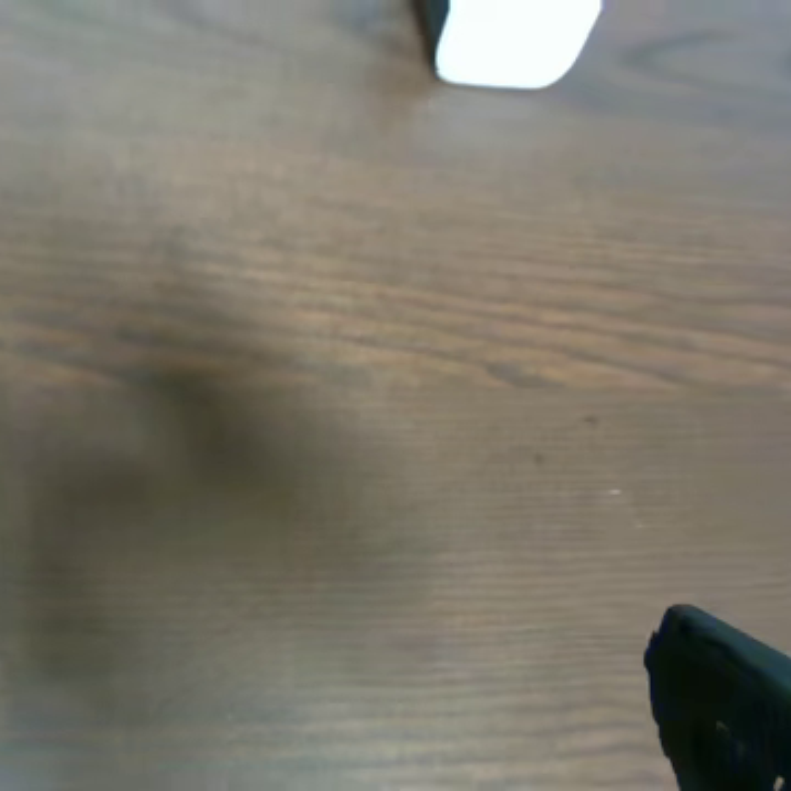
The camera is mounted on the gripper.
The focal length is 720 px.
What left-right shift would put the TCP in line with the scanner seen at (515, 34) (cm)? Count left as positive.
=> -11.8
What is the up/down distance the TCP must travel in the tool frame to align with the scanner seen at (515, 34) (cm)? Positive means up.
=> 8.0
How much farther forward along the gripper's axis is the scanner seen at (515, 34) than the fingertips (cm)?
=> 36.8
